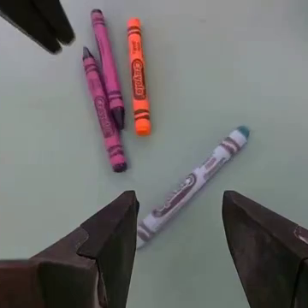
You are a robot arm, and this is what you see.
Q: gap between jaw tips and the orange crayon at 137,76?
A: 8.6 cm.
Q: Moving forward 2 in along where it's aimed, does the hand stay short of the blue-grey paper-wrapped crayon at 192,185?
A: No.
